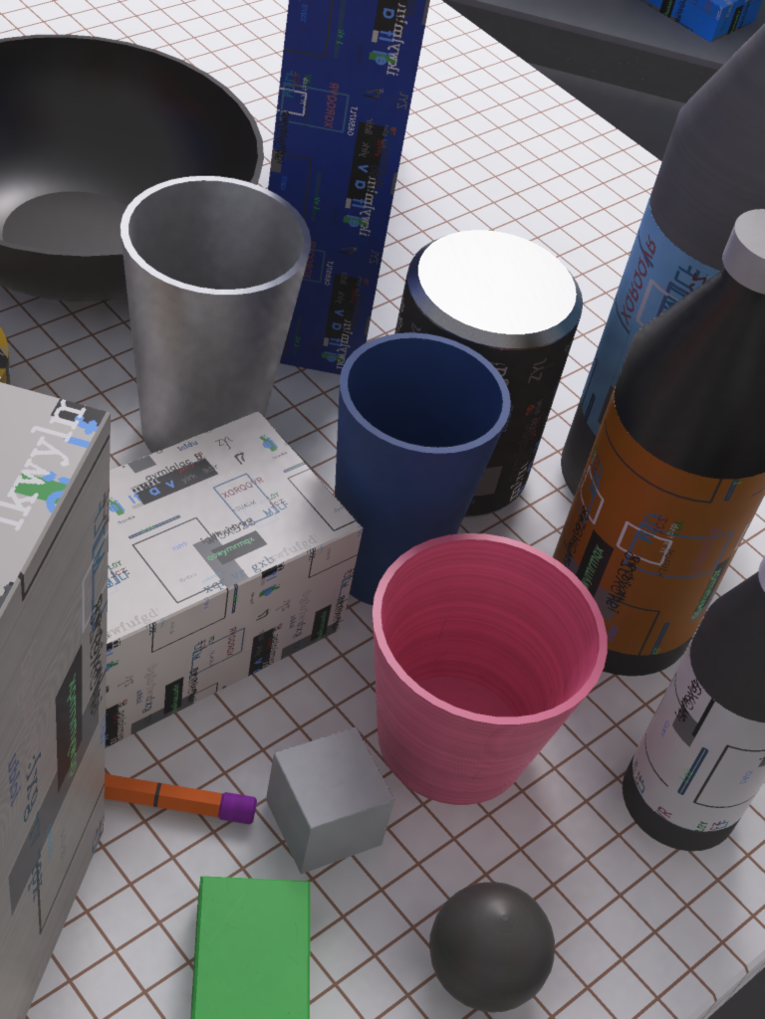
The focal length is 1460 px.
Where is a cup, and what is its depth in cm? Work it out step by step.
Position in the image: (202, 330)
Edge pixels: (129, 319), (296, 301)
Span in pixels = sqrt((296 - 129)**2 + (319 - 301)**2) = 168 px
True span ~ 6.9 cm
Depth = focal length * true span / span in pixels = 1460 * 6.9 / 168 = 60.0 cm
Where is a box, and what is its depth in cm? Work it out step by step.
Position in the image: (217, 568)
Edge pixels: (143, 457), (251, 674)
Span in pixels = sqrt((251 - 143)**2 + (674 - 457)**2) = 242 px
True span ~ 9.6 cm
Depth = focal length * true span / span in pixels = 1460 * 9.6 / 242 = 57.9 cm
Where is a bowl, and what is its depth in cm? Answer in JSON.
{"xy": [101, 153], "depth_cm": 78.0}
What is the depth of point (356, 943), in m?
0.52
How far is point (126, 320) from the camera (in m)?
0.71
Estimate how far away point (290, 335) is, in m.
0.70
